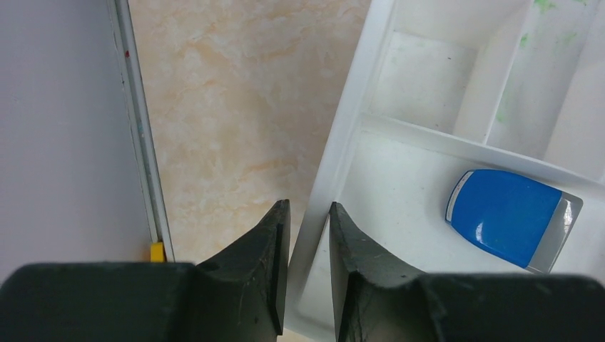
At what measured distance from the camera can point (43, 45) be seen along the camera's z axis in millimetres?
362

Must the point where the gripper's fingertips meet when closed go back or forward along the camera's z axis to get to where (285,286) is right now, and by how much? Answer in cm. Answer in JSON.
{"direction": "back", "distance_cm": 2.2}

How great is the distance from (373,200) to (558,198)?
8.8 centimetres

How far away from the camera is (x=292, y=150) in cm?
40.0

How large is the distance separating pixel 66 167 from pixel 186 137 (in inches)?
5.55

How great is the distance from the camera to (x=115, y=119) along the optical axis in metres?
0.458

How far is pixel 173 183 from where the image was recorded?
42.2cm

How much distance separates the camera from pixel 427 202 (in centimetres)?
17.3

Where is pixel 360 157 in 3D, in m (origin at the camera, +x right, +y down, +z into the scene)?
(0.030, -0.008, 0.176)

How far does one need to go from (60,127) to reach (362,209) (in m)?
0.384

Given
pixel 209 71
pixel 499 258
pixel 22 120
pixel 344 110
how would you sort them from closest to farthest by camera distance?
1. pixel 344 110
2. pixel 499 258
3. pixel 22 120
4. pixel 209 71

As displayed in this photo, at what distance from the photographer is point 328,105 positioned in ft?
1.291

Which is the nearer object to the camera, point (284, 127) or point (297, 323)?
point (297, 323)

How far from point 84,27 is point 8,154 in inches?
8.89

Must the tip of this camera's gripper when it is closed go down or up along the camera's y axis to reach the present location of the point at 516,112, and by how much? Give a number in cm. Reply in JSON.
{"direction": "up", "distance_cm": 5.3}

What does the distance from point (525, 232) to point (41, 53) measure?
0.497 m

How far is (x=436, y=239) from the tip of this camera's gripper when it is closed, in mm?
79

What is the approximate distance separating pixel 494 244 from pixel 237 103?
1.116 ft

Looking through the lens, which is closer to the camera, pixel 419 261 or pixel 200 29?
pixel 419 261

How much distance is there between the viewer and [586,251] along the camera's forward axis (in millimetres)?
154

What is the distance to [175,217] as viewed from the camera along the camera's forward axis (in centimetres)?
42.3

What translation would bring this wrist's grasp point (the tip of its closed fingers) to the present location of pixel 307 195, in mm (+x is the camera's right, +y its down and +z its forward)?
(-1, 12, 248)

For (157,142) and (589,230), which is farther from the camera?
(157,142)

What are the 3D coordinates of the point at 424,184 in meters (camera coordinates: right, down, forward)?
(0.066, 0.008, 0.173)

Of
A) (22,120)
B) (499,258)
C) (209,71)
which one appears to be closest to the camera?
(499,258)

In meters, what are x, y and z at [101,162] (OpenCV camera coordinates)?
(-0.281, -0.011, 0.417)

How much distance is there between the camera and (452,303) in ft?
0.104
